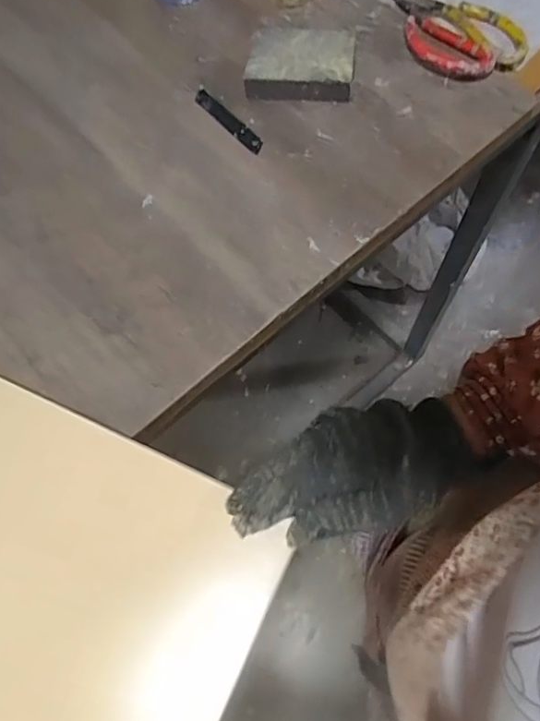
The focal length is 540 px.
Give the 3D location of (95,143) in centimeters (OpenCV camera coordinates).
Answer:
(-16.5, -20.6, 51.1)

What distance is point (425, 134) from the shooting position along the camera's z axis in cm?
48.9

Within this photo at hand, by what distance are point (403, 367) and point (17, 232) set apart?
0.99 metres

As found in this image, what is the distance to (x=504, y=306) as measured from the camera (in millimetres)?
1372

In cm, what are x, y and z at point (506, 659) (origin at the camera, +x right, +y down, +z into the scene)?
(10.1, 12.7, 23.1)

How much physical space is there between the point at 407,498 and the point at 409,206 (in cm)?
25.7

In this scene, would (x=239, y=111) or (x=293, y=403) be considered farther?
(x=293, y=403)

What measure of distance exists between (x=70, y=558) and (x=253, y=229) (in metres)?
0.54

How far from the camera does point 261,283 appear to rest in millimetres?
443

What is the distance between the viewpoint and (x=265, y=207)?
473mm

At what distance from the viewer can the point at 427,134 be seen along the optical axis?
0.49 m

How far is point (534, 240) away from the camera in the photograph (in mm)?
1368

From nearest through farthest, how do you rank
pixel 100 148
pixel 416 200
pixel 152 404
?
pixel 152 404 → pixel 416 200 → pixel 100 148

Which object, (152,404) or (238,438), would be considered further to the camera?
(238,438)

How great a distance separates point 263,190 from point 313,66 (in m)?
0.13

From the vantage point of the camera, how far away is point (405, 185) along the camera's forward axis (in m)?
0.47

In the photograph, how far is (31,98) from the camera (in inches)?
20.85

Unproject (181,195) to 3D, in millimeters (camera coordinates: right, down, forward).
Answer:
(-79, -147, 479)

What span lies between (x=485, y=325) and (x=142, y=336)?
1.11 m

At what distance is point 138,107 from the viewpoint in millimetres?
523

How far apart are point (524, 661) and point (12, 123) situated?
1.902 feet

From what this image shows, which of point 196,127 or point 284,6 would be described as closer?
point 196,127

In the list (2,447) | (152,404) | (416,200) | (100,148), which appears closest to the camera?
(152,404)
